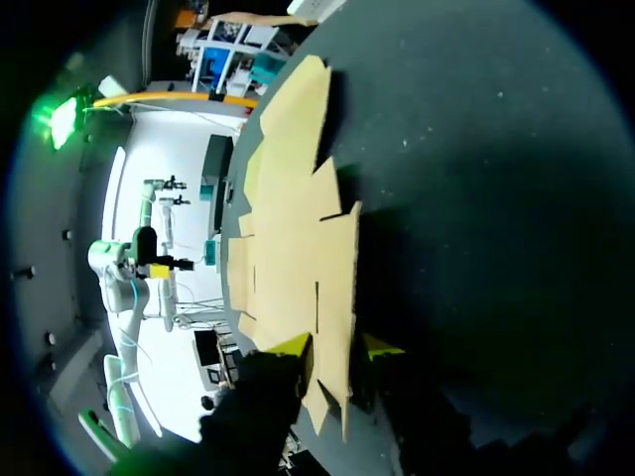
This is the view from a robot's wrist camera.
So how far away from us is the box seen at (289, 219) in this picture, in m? ~0.195 meters
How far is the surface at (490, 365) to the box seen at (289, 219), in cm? ~19.1 centimeters
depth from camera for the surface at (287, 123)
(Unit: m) ~0.207 meters
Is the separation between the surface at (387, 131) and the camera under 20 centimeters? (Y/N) Y
